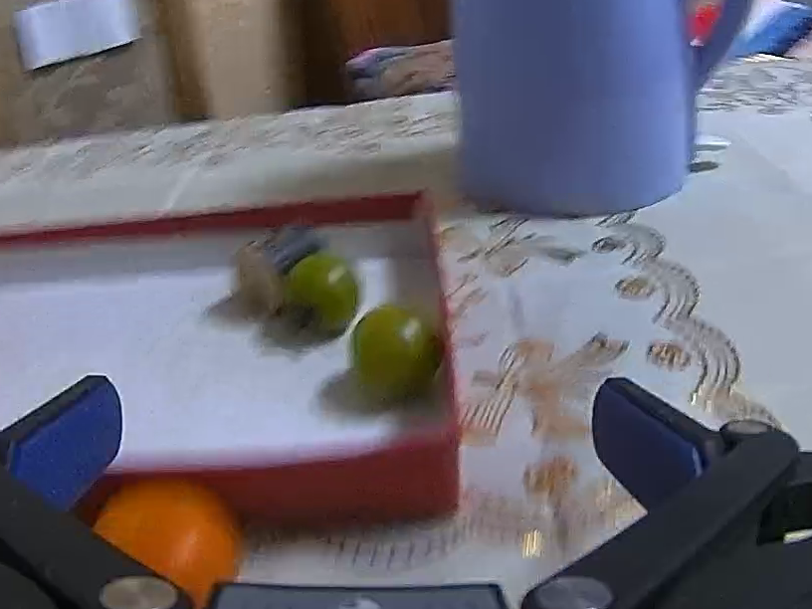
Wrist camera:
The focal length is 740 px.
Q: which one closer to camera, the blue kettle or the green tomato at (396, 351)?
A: The green tomato.
